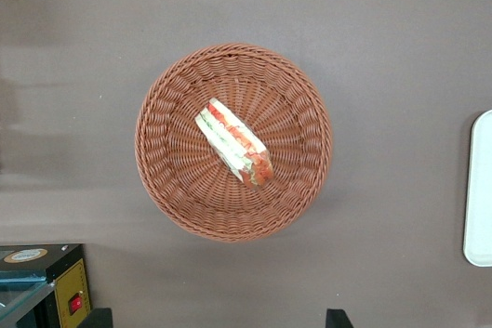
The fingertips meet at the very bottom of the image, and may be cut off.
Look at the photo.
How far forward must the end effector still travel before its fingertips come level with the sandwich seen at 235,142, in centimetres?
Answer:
33.2 cm from the fingertips.
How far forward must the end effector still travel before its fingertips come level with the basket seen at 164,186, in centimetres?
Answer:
41.2 cm from the fingertips.
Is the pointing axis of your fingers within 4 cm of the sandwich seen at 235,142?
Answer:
No.
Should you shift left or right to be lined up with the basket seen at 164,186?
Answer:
From what I can see, left.
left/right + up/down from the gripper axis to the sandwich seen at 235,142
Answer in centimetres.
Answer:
The gripper should go 0.4 cm to the left and 7.3 cm up.
